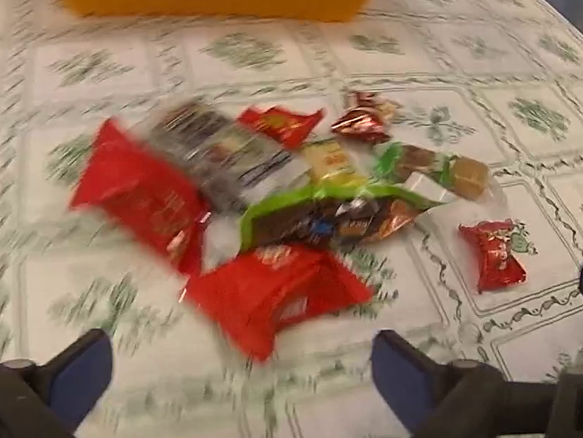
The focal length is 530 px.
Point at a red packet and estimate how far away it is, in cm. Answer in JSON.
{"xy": [274, 294], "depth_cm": 19.8}
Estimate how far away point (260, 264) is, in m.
0.205
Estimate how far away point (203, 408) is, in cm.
19.0
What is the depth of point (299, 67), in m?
0.329
